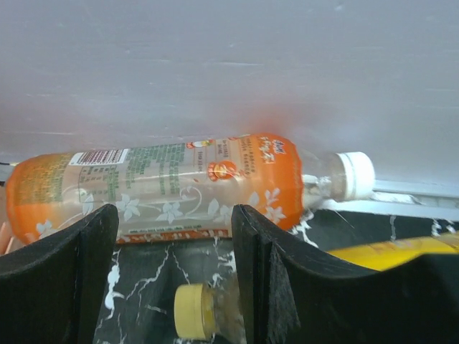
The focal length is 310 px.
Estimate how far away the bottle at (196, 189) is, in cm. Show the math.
Real size: about 21.5 cm
Edges: (7, 208), (374, 172)
Size in pixels = sqrt((374 - 7)^2 + (208 - 172)^2) = 369 px
Distance from the camera = focal length * real size / size in pixels = 310 * 21.5 / 369 = 18.1 cm
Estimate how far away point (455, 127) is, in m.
0.173
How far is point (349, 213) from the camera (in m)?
0.216
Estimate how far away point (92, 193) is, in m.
0.180
